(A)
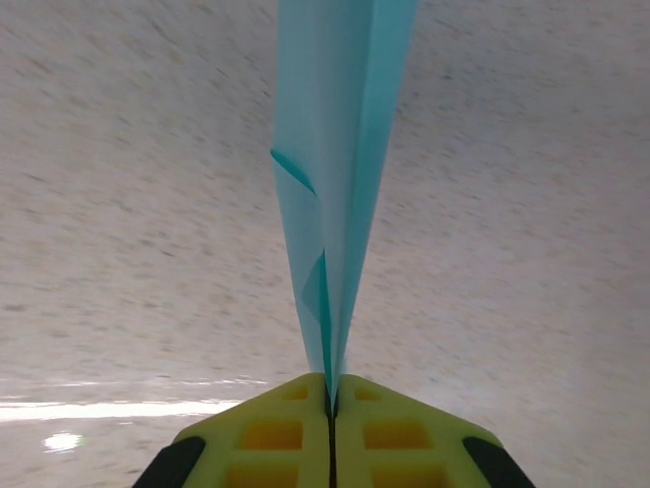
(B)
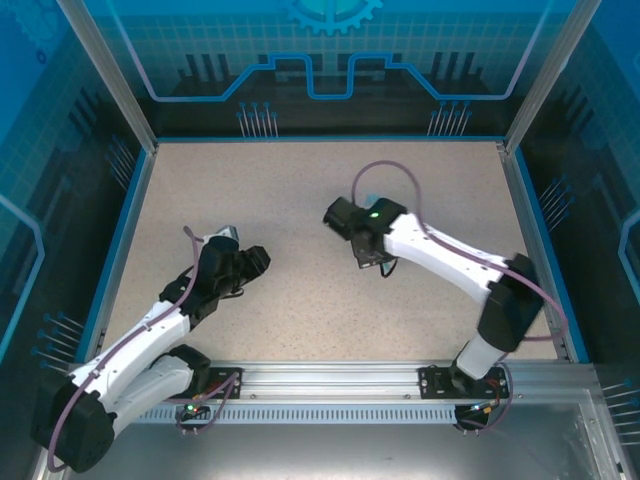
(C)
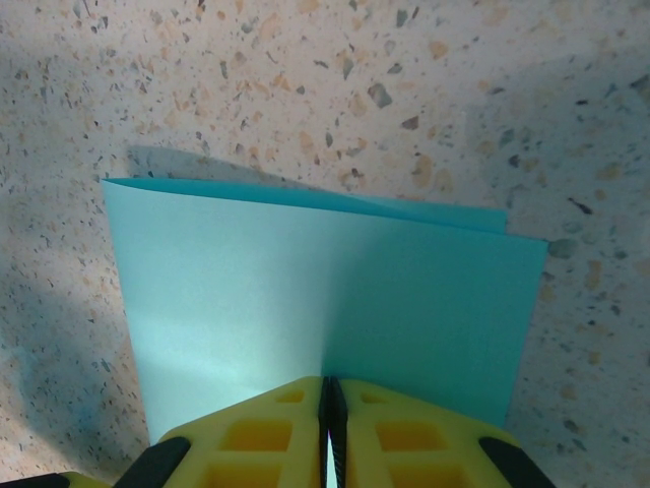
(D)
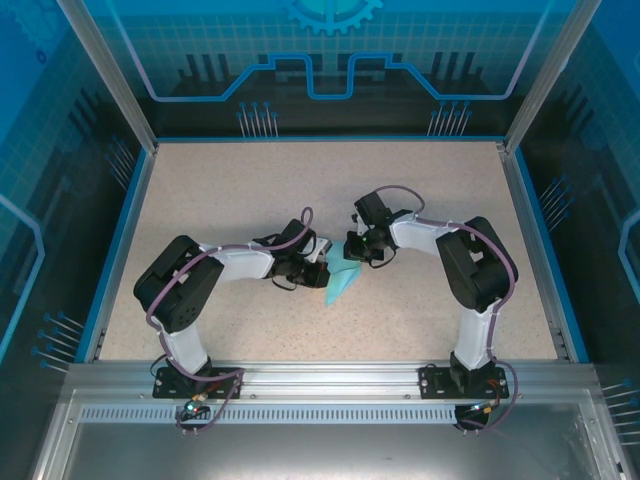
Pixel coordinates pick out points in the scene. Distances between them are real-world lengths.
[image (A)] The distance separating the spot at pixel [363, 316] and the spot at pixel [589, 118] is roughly 23.0 cm.
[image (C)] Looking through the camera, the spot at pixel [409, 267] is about 7.5 cm away.
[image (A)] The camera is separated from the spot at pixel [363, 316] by 25.8 cm.
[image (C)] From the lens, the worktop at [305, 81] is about 7.7 cm away.
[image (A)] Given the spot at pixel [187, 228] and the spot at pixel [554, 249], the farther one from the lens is the spot at pixel [554, 249].
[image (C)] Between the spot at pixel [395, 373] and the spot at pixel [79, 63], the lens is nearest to the spot at pixel [395, 373].
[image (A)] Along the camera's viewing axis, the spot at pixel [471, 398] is 29.0 cm out.
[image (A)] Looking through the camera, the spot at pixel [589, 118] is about 29.8 cm away.
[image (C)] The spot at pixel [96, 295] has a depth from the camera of 12.5 cm.
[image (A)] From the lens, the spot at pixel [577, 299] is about 31.2 cm away.
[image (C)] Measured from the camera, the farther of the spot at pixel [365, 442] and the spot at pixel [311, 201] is the spot at pixel [311, 201].
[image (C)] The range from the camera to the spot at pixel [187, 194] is 9.3 cm.
